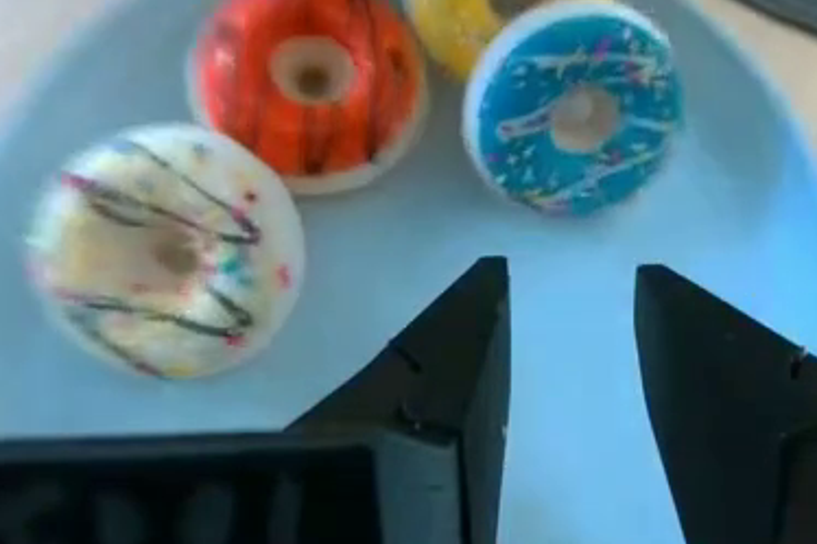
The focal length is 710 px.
| the blue-iced sprinkled donut seen at 571,105 span across | 47 mm |
| estimated depth of the pale blue plate seen at 732,219 | 191 mm |
| camera depth of the orange striped donut seen at 304,73 | 155 mm |
